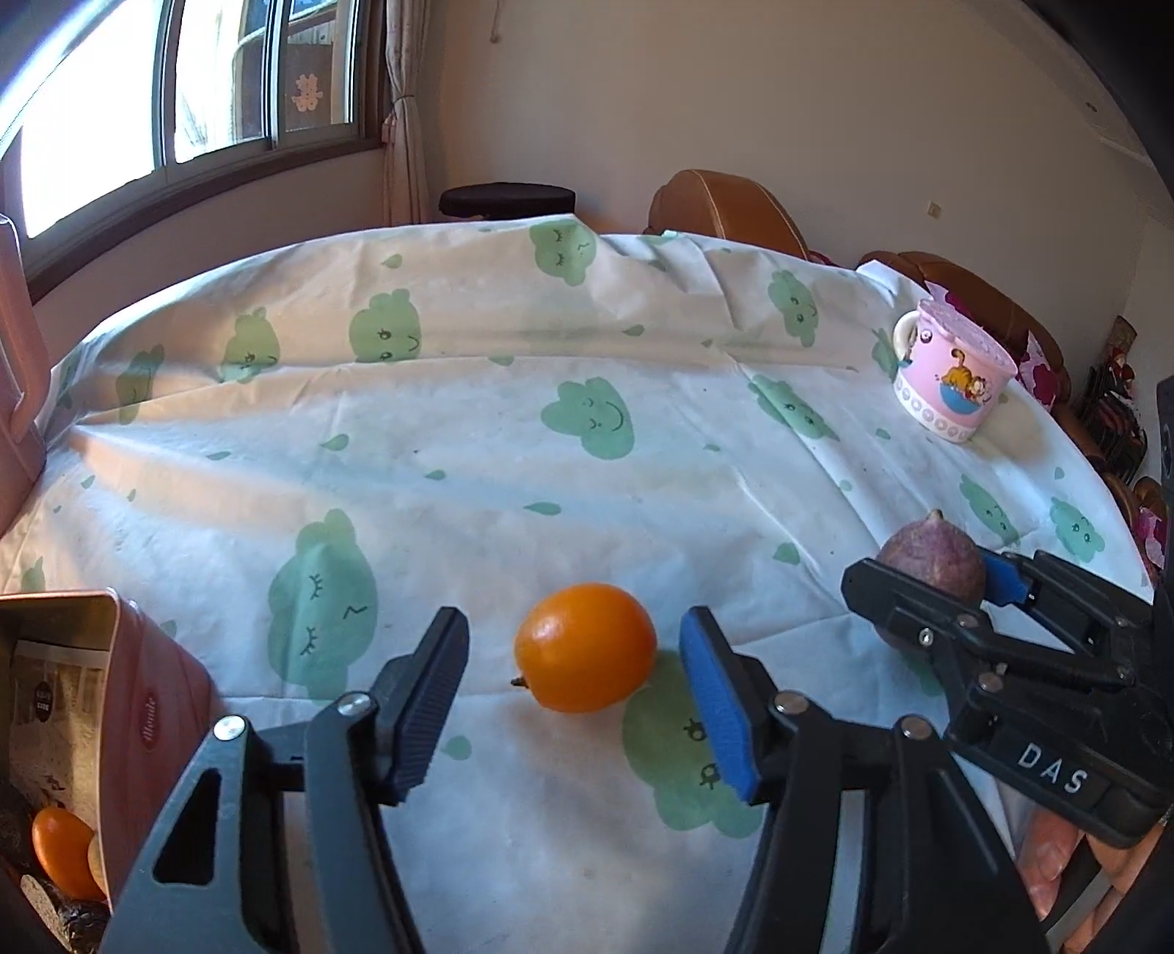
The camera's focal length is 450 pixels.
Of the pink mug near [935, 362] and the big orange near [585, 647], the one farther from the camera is the pink mug.
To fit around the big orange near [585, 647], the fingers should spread 1.5 inches.
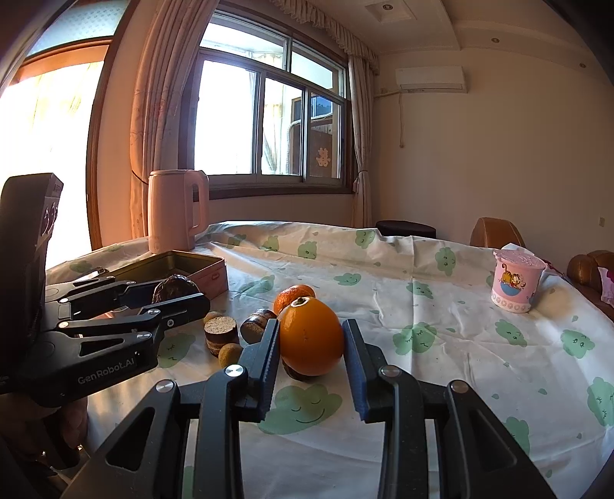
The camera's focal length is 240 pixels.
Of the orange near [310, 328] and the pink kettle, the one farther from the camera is the pink kettle.
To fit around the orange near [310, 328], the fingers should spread 1.2 inches.
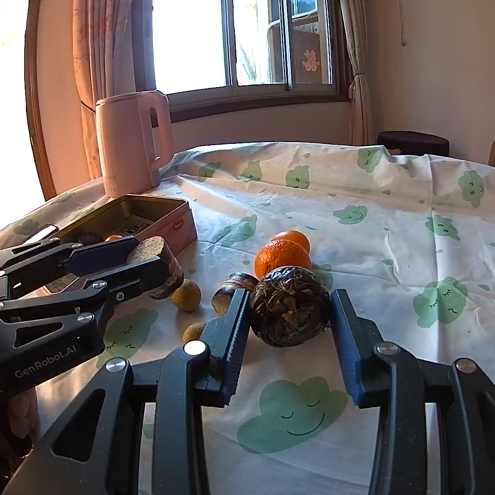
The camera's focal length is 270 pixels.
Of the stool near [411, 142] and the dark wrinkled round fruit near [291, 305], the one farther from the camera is the stool.
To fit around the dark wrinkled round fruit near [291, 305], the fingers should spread 1.3 inches.
